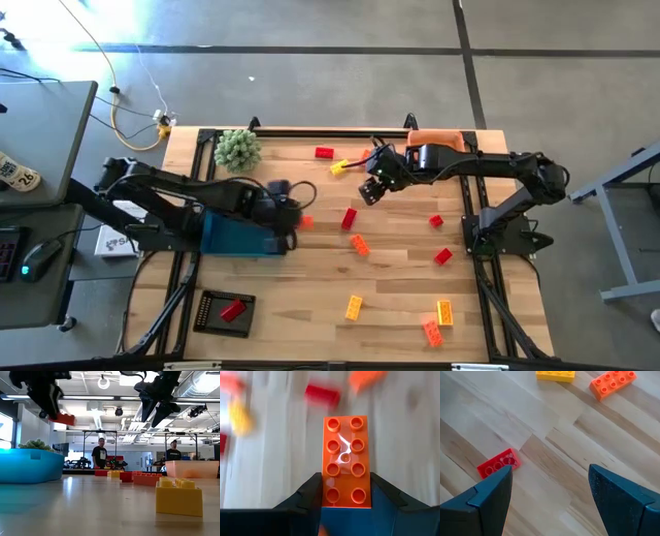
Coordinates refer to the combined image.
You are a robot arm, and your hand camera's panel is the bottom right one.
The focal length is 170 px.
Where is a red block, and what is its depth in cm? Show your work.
Location: (499, 463)
Endpoints: (480, 476), (516, 456)
Span in the image = √((516 - 480)² + (476 - 456)²) = 41 px
Physical span ≈ 6.7 cm
Distance from the camera = focal length × physical span / span in the image = 170 × 6.7 / 41 = 27.8 cm
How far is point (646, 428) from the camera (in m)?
0.275
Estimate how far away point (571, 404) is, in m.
0.291
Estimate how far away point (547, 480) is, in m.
0.280
